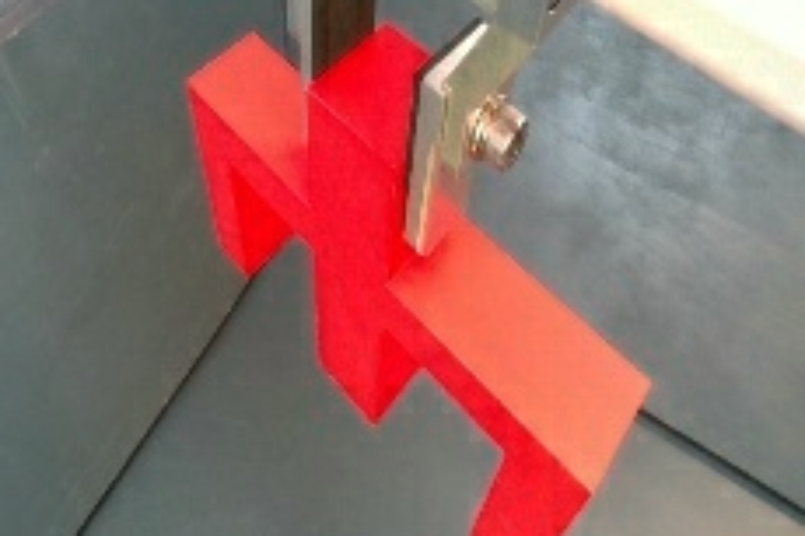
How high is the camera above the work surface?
It's 0.372 m up.
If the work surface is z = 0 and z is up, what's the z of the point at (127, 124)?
It's 0.037 m up.
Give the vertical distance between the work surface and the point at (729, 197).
It's 0.054 m up.
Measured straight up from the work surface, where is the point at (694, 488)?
Its height is 0.000 m.
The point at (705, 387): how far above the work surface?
Its height is 0.027 m.
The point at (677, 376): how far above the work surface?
Its height is 0.026 m.
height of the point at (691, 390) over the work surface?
Its height is 0.024 m.
